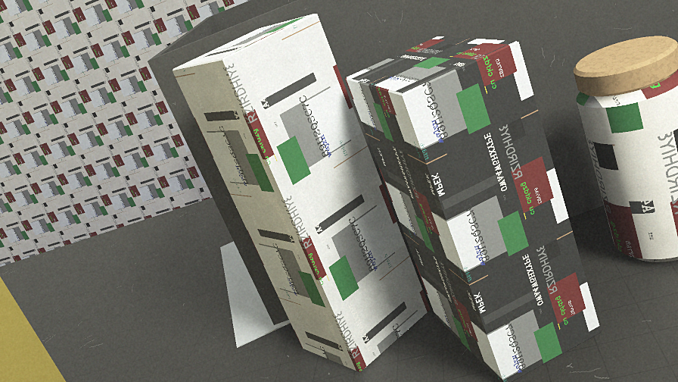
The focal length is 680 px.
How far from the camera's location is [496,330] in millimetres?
364

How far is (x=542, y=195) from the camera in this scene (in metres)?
0.352

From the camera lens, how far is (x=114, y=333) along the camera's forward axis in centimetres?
63.4

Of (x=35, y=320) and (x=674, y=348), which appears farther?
(x=35, y=320)

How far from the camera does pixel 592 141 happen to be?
413 mm

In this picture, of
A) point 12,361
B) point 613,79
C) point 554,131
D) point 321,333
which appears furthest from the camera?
point 554,131

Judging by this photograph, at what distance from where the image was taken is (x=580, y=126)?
490 millimetres

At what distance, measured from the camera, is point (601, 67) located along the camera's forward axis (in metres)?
0.392

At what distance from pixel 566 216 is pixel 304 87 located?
0.163 m

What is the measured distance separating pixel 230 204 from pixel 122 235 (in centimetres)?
46.8

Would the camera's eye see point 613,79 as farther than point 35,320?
No

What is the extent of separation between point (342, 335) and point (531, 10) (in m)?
0.250

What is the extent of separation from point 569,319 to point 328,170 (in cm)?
16.1

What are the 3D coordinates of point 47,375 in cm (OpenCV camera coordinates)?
(-15.9, 10.0, 37.1)

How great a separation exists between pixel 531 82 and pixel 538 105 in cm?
1.7

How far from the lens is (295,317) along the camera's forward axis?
0.468m

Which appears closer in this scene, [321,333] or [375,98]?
[375,98]

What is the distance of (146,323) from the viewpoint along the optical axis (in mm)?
628

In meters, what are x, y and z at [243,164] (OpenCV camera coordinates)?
(-0.058, -0.016, 0.409)

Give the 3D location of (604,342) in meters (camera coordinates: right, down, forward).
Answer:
(0.147, 0.084, 0.378)

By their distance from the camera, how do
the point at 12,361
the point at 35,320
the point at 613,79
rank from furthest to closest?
the point at 35,320 → the point at 613,79 → the point at 12,361

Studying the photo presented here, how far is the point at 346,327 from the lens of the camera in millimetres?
427

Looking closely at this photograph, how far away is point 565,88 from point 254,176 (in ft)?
0.760
